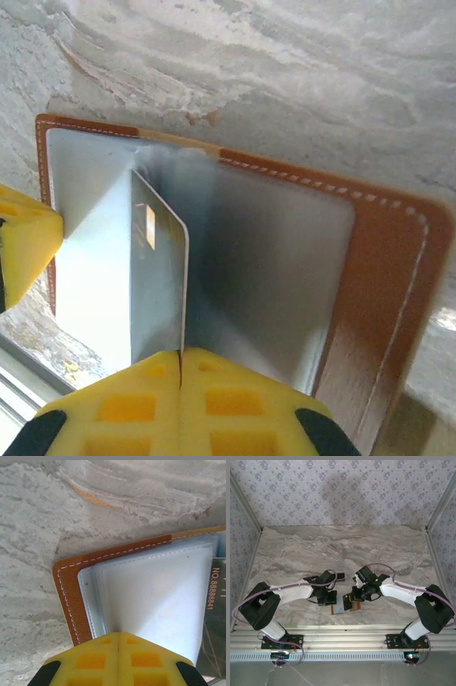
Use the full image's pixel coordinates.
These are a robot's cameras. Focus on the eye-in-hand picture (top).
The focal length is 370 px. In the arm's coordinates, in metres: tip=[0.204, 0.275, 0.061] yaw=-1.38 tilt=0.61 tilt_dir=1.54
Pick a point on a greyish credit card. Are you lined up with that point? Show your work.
Greyish credit card: pixel (156, 276)
Spot straight below the gripper: (239, 309)
Error right in the picture ≈ -0.024 m
Error up in the picture ≈ 0.011 m
Picture right, in the arm's axes = (cos(yaw), sin(yaw)) = (cos(-1.38), sin(-1.38)) = (0.190, -0.982)
Picture up, in the arm's axes = (-sin(yaw), cos(yaw)) = (0.982, 0.190)
Move = error right * picture right + error up * picture up = -0.024 * (0.190, -0.982) + 0.011 * (0.982, 0.190) = (0.006, 0.026) m
New position = tip + move = (0.204, 0.275) + (0.006, 0.026) = (0.210, 0.301) m
Length of the move = sqrt(0.006^2 + 0.026^2) = 0.027 m
Lined up (within 0.02 m)? 0.027 >= 0.02, so no
